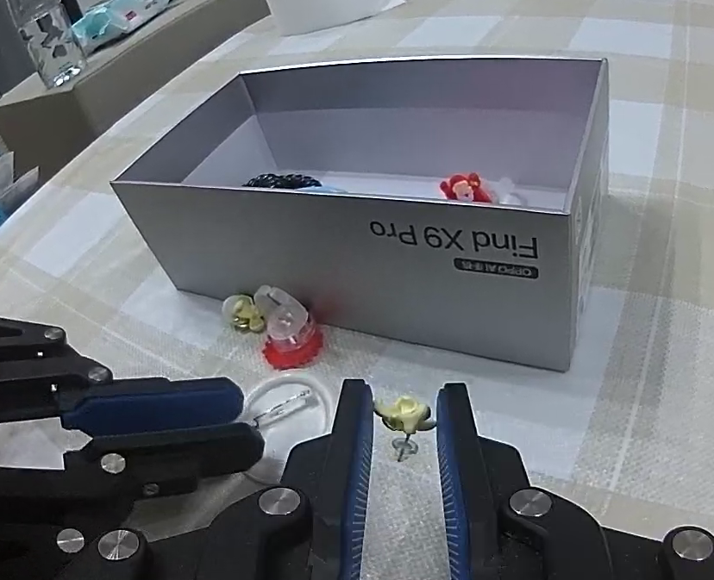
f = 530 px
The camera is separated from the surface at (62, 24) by 48.5 cm.
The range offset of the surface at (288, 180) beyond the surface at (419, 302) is 10.3 cm.
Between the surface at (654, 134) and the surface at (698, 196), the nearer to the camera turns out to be the surface at (698, 196).
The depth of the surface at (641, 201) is 20.3 cm.
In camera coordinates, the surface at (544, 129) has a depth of 20.2 cm.
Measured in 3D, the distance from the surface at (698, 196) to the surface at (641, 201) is 2.7 cm.
